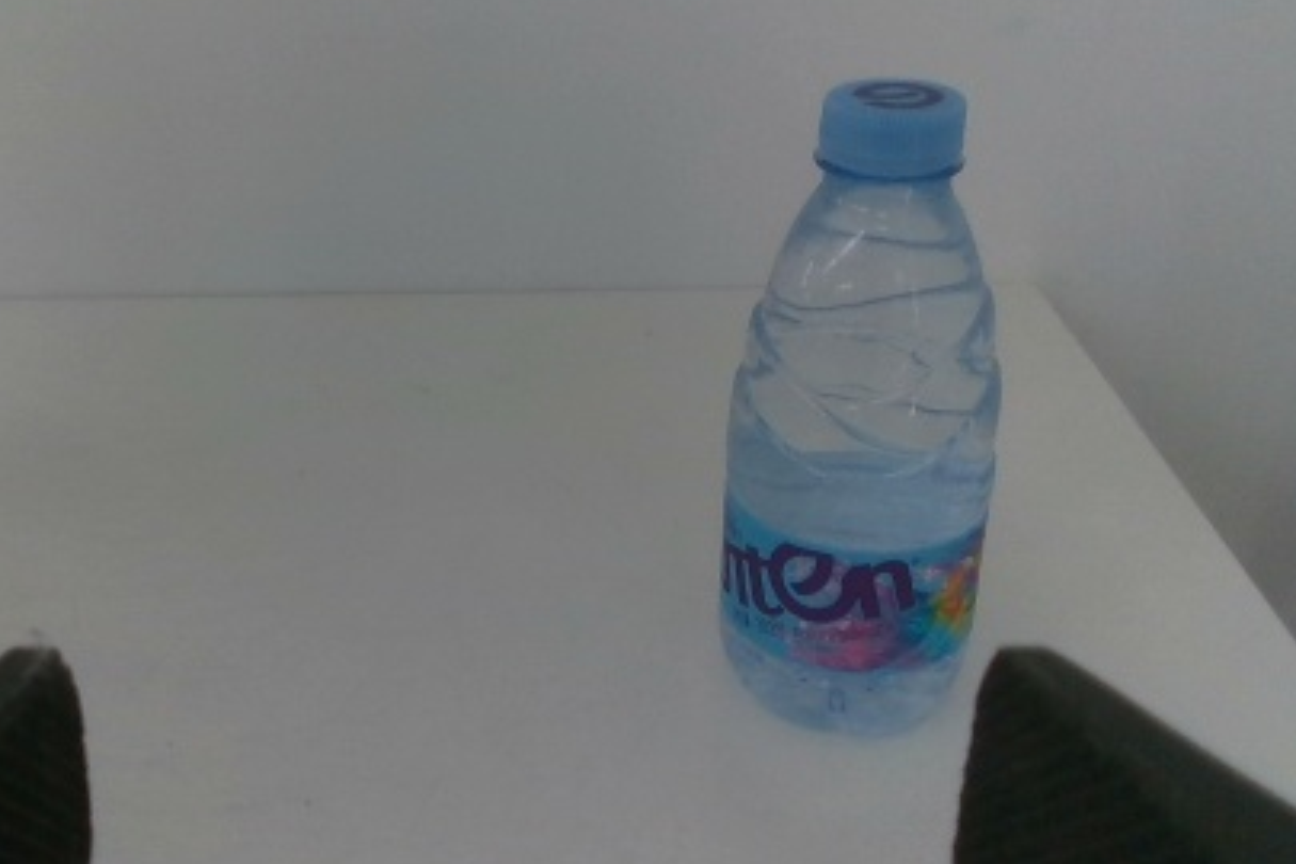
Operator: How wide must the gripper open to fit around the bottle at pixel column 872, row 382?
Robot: 2.4 inches
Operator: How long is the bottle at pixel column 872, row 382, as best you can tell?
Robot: 6.4 inches
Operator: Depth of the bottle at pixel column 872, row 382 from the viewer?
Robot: 13.1 inches
